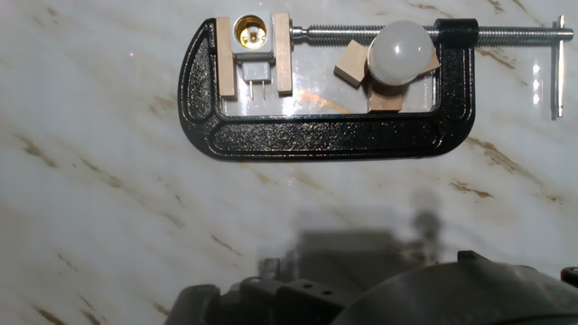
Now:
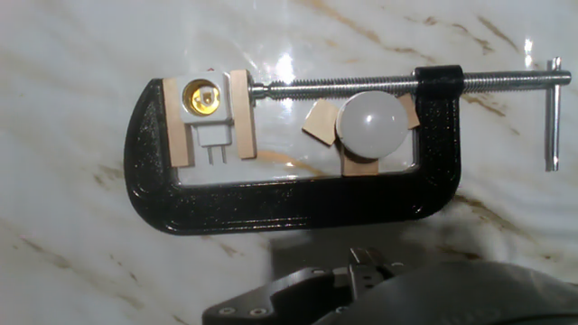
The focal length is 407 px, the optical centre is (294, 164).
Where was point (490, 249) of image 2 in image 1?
[500, 189]
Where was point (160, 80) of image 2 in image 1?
[213, 19]
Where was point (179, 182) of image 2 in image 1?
[224, 112]
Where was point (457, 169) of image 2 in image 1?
[472, 111]
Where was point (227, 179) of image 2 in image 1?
[265, 114]
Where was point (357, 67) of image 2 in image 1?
[384, 19]
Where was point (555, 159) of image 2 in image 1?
[560, 109]
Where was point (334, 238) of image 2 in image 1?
[358, 172]
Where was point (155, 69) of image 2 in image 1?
[209, 14]
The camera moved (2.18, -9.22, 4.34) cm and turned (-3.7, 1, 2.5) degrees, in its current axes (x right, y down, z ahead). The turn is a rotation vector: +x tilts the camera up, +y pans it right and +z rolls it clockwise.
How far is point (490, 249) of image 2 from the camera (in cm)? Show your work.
Match in image 1: (500, 189)
Lens distortion: small
With the camera's turn undone = (500, 189) rotated by (3.7, -1, -2.5) degrees = (491, 154)
Disparity in y = 154 - 249 = -95 px
Pixels from centre = 154 - 164 = -10 px
Depth = (focal length * move down - pixels from centre * move ahead) / disparity = (407 * (-9.22) - (-10) * 4.34) / (-95) = (-3752.54 - (-43.4)) / (-95) = -3709.14 / (-95) = 39.0 cm
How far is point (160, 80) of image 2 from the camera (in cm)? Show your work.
Match in image 1: (213, 19)
Lens distortion: small
With the camera's turn undone = (213, 19) rotated by (3.7, -1, -2.5) degrees = (196, -8)
Disparity in y = -8 - 80 = -88 px
Pixels from centre = -8 - 164 = -172 px
Depth = (focal length * move down - pixels from centre * move ahead) / disparity = (407 * (-9.22) - (-172) * 4.34) / (-88) = (-3752.54 - (-746.48)) / (-88) = -3006.06 / (-88) = 34.2 cm
